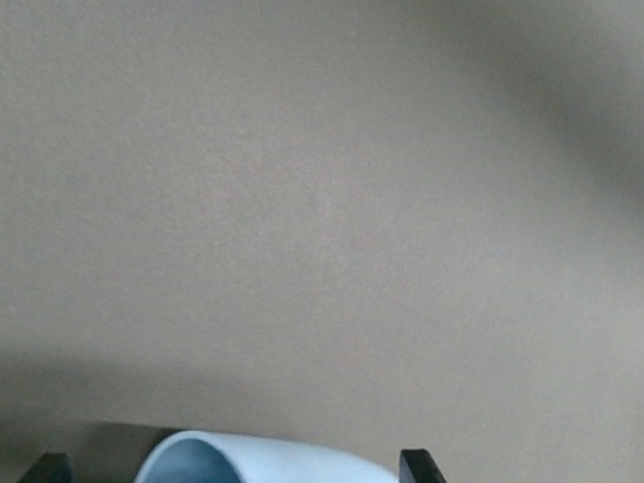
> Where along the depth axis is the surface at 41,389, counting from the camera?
18 cm
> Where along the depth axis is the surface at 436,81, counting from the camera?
31 cm
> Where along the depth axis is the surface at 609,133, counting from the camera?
46 cm
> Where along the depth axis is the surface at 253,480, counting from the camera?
18 cm
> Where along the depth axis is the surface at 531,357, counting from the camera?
40 cm
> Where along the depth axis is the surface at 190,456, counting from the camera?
21 cm
